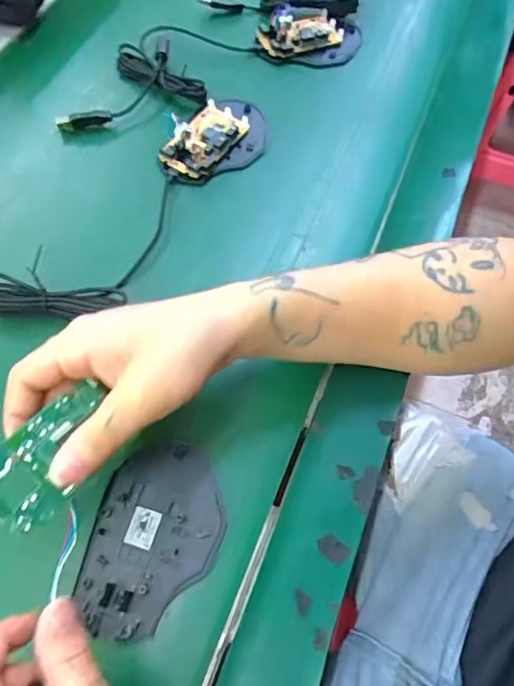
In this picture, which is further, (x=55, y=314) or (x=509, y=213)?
(x=509, y=213)

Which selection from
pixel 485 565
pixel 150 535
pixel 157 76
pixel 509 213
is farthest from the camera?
pixel 509 213

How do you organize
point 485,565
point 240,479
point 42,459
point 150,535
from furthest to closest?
point 485,565 → point 240,479 → point 150,535 → point 42,459

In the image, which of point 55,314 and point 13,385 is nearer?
point 13,385

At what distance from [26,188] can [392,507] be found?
0.439 meters

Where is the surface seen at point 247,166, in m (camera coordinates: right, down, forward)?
(-0.009, -0.157, 0.465)

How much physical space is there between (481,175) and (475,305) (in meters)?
1.191

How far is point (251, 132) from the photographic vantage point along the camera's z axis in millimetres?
466

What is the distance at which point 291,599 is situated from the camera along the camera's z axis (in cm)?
29.1

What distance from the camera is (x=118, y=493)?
0.314m

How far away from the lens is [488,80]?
19.16 inches

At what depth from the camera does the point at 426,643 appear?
395 millimetres

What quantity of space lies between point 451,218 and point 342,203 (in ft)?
0.558

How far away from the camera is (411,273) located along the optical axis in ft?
1.032

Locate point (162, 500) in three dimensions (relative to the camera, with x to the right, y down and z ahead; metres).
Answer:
(-0.057, 0.095, 0.314)

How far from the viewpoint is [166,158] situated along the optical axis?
44.1 centimetres

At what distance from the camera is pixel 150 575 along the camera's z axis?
0.296 meters

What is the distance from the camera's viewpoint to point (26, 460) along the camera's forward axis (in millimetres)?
261

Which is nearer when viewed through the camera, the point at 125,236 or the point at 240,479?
the point at 240,479

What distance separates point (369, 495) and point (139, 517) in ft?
0.459

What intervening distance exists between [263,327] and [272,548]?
13.1 centimetres

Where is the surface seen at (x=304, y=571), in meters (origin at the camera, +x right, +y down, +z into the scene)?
(0.027, 0.131, 0.300)

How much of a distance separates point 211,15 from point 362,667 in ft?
2.119
